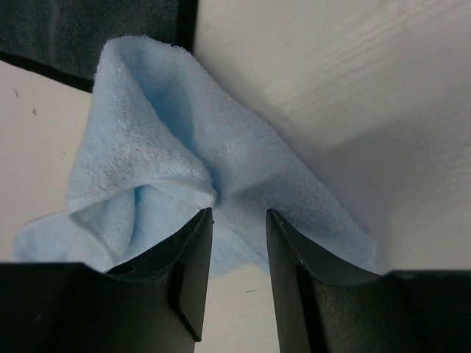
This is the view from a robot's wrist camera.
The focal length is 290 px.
Input: Does the extended centerline of the gripper come within 20mm of the light blue towel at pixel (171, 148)?
A) No
B) Yes
Output: A) No
